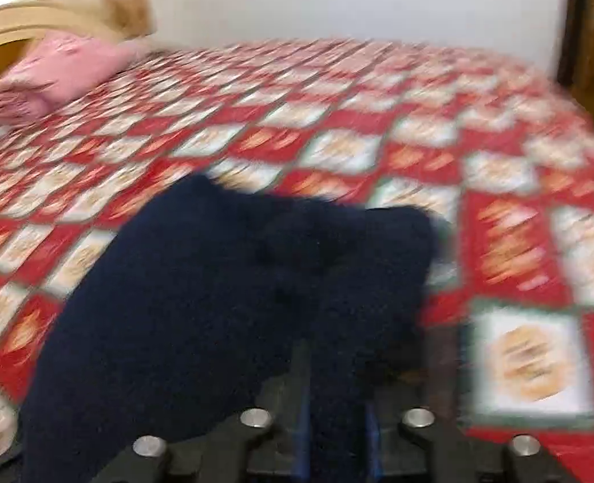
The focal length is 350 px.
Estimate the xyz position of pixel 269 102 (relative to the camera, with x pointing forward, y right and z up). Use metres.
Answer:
(0.572, -0.050, 0.237)

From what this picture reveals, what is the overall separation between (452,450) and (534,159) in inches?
16.95

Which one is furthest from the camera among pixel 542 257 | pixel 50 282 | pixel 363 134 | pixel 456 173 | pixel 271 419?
pixel 363 134

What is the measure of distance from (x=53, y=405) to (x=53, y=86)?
118.2 centimetres

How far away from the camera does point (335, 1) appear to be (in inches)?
65.48

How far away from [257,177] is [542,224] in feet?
0.977

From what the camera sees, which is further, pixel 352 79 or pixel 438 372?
pixel 352 79

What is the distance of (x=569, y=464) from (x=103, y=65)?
1573 millimetres

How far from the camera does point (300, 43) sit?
110.6 centimetres

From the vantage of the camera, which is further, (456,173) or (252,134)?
(252,134)

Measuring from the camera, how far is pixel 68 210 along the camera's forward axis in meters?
0.402

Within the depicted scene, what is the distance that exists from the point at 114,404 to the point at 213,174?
0.297 meters

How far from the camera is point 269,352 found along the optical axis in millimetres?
168

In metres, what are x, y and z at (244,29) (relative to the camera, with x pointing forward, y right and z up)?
(1.840, -0.347, 1.277)

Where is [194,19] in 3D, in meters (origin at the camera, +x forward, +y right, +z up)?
(1.820, -0.671, 1.377)

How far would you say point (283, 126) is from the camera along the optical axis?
478mm

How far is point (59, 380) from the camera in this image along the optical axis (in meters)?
0.147

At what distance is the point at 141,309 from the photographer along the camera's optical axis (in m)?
0.179

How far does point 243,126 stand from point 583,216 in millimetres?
457

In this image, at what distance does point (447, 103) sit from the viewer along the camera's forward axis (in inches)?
20.52

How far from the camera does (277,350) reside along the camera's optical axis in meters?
0.169

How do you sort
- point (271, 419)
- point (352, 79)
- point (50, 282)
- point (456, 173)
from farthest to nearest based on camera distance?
point (352, 79), point (456, 173), point (50, 282), point (271, 419)
